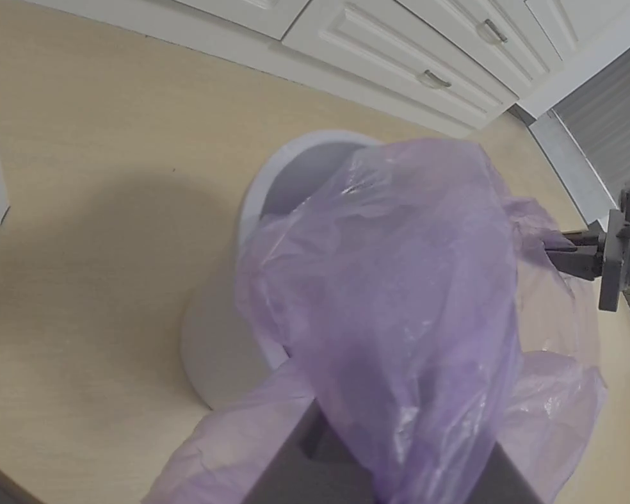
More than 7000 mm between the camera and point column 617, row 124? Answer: No.
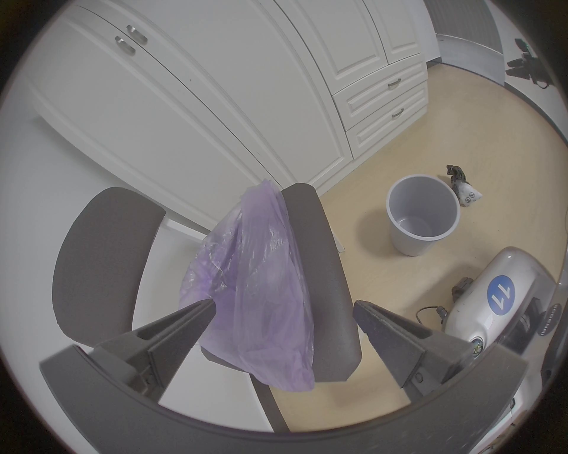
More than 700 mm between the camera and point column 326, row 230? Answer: No.
